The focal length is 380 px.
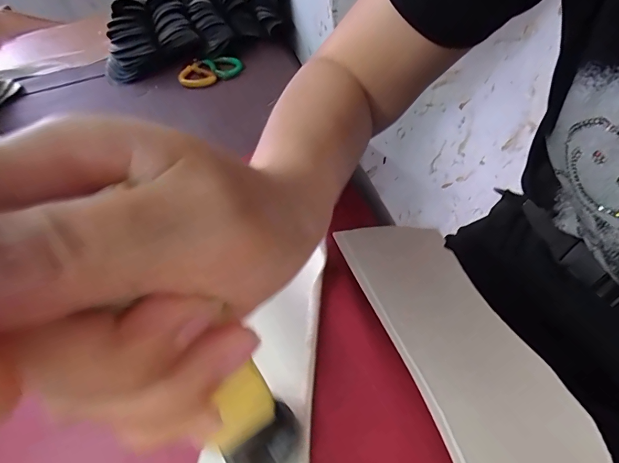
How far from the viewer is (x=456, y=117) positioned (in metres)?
0.59

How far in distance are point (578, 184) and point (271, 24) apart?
1.992ft

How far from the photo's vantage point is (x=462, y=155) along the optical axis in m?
0.64

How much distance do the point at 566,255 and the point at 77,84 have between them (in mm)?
777

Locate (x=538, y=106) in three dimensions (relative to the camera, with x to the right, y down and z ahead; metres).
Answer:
(0.372, -0.203, 0.615)

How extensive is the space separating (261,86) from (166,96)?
0.16 m

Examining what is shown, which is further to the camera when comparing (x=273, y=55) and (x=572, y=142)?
(x=273, y=55)

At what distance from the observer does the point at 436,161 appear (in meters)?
0.63

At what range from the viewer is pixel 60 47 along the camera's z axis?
3.833ft

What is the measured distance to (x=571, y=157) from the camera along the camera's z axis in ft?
0.72

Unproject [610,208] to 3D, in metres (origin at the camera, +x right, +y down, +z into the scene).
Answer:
(0.165, -0.013, 0.207)

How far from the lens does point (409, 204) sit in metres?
0.69

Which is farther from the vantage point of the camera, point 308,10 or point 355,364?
point 308,10

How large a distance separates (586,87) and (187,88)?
1.758 feet

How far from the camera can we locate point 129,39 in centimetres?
62.3

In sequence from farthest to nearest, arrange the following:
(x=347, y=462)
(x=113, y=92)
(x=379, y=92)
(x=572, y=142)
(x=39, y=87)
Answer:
1. (x=39, y=87)
2. (x=113, y=92)
3. (x=379, y=92)
4. (x=572, y=142)
5. (x=347, y=462)

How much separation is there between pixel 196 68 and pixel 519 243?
56.8 centimetres

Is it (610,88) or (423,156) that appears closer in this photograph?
(610,88)

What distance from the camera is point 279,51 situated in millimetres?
672

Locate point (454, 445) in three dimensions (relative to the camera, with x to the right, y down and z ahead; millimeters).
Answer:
(63, 92, 163)

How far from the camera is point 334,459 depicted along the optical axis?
0.17 meters

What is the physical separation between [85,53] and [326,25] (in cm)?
64.3

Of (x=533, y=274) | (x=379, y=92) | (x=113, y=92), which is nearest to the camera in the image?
(x=379, y=92)
